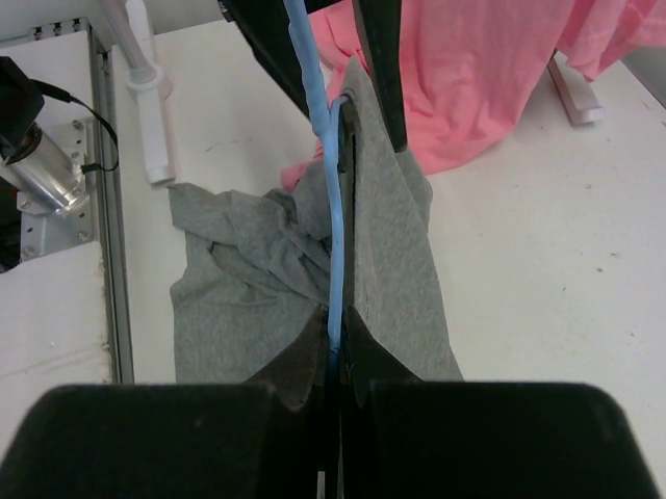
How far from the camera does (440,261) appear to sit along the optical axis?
43.6 centimetres

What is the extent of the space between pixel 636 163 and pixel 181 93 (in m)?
0.595

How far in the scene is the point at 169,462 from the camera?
0.099 feet

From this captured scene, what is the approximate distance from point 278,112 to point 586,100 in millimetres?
386

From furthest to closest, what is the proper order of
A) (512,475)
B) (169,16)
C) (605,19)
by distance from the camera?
(169,16) → (605,19) → (512,475)

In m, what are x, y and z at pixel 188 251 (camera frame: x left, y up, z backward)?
(0.166, 0.001, -0.454)

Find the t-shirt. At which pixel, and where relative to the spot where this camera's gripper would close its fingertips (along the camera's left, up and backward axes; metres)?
(239, 281), offset (0.100, -0.007, -0.275)

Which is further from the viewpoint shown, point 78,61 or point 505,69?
point 78,61

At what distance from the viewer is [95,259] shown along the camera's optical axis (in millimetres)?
450

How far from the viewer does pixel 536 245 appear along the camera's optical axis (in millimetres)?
440

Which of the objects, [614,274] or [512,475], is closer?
[512,475]

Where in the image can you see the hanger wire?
[332, 208]

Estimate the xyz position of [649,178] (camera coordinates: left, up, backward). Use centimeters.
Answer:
(-36.3, 8.6, -47.1)

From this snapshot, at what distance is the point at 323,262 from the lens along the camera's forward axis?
0.425m

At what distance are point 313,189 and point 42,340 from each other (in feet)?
1.040

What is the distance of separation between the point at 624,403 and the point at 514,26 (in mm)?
374

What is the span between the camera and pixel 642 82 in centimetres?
54.2

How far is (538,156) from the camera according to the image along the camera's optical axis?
1.615ft

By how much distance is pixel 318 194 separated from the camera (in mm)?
405
